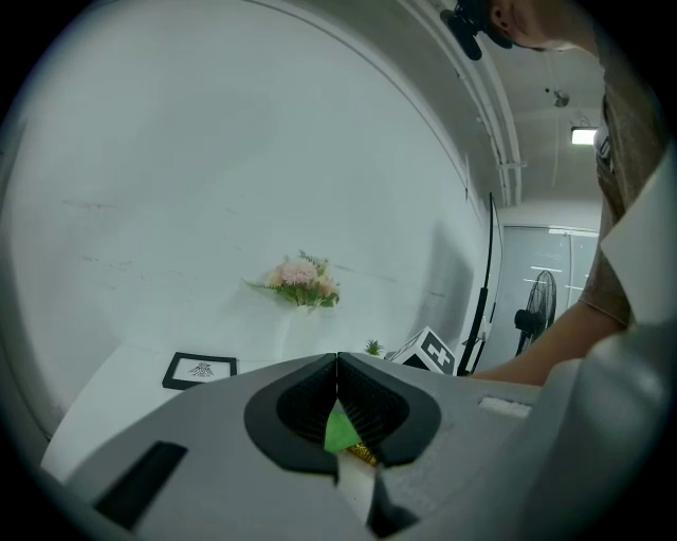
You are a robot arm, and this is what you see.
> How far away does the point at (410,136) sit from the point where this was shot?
Roughly 688 millimetres
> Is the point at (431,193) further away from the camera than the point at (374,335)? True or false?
True
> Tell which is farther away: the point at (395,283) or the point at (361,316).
The point at (395,283)
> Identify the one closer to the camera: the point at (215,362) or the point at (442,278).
The point at (215,362)
